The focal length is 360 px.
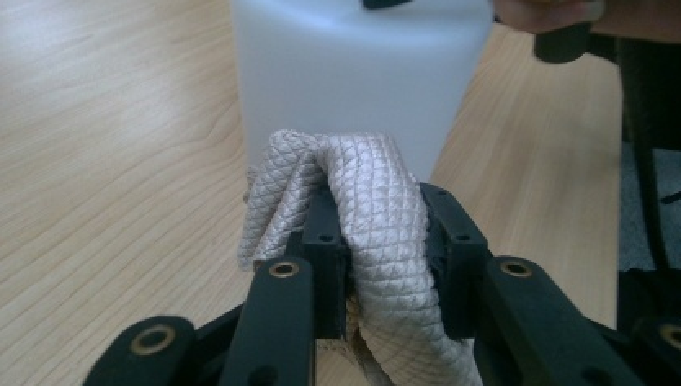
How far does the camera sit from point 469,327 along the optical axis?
8.0 centimetres

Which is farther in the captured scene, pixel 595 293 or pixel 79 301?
pixel 595 293

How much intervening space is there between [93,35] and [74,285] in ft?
0.769

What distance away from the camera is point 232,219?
7.48 inches

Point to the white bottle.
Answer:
(356, 77)

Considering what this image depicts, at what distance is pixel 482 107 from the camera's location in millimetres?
292

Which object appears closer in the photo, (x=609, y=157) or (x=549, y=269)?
(x=549, y=269)

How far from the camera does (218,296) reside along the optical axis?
0.531ft

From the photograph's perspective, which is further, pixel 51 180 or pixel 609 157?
pixel 609 157

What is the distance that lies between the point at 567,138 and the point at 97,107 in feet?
1.132

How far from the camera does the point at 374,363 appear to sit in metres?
0.093

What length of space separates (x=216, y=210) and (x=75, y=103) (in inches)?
5.31

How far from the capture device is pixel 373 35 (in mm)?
94

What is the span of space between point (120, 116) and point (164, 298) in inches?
5.43

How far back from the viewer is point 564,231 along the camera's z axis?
21.4 cm

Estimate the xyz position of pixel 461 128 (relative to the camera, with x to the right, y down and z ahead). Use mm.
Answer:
(92, -49, 269)

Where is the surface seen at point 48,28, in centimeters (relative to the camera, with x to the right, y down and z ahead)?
(-23.9, -13.5, 29.0)

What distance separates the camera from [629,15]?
16.2 cm

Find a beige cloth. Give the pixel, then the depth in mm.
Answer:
[368, 210], 81 mm
